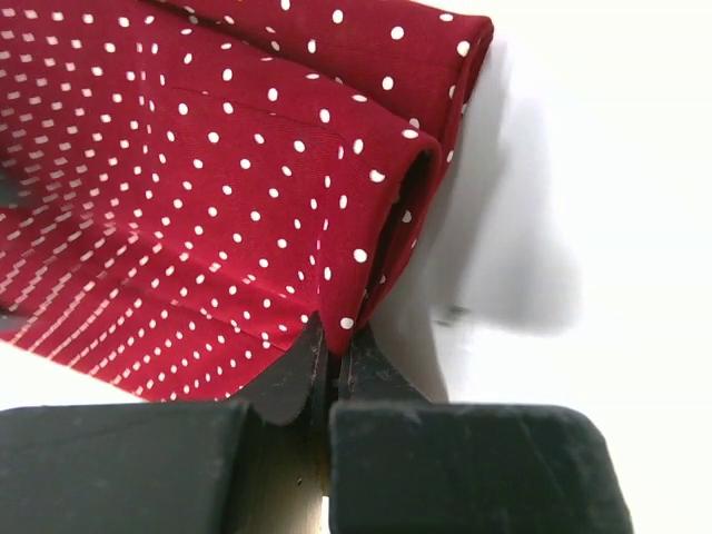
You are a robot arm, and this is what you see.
Say the depth of the point at [121, 65]. Use a full sentence. The picture puts the point at [121, 65] at a depth of 0.170 m.
What depth does the camera see the red skirt at [223, 177] at? Use a full sentence. The red skirt at [223, 177] sits 0.160 m from the camera.
Find the distance between the point at [458, 28] and the camera. Use a full sentence. The estimated depth of the point at [458, 28] from the camera is 0.111 m.
Find which of the point at [556, 52] and the point at [148, 315] lies farther from the camera. Use a full sentence. Between the point at [556, 52] and the point at [148, 315], the more distant from the lens is the point at [148, 315].
Determine whether the point at [442, 177] is positioned farther from the camera than the point at [18, 104]. Write 1 for yes and 0 for no. 0
